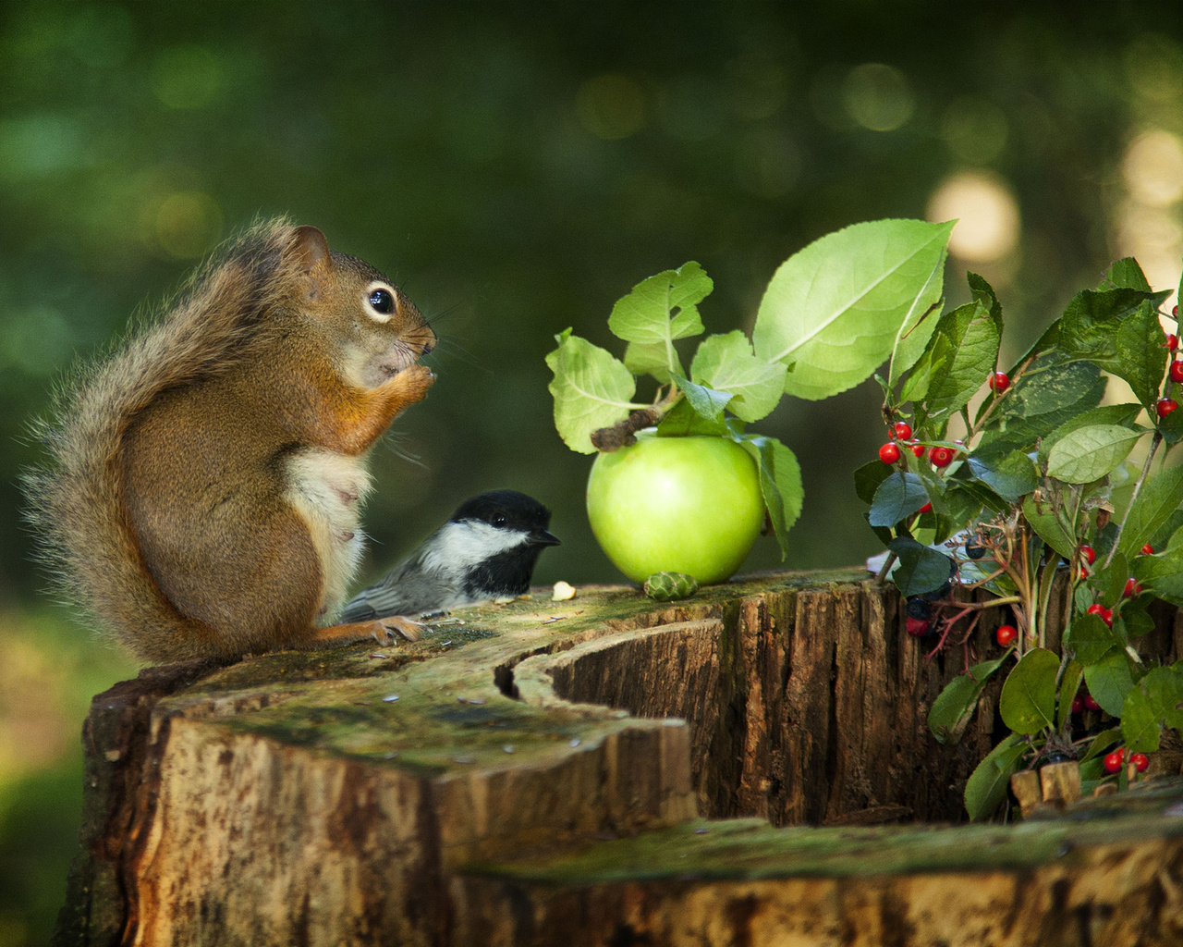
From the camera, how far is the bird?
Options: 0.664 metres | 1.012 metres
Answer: 0.664 metres
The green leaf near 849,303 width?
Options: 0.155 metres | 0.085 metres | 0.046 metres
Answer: 0.046 metres
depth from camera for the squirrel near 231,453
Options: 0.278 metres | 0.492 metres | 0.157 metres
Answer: 0.492 metres
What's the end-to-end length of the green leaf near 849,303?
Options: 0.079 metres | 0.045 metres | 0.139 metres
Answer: 0.079 metres
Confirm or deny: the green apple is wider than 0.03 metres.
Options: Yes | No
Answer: Yes
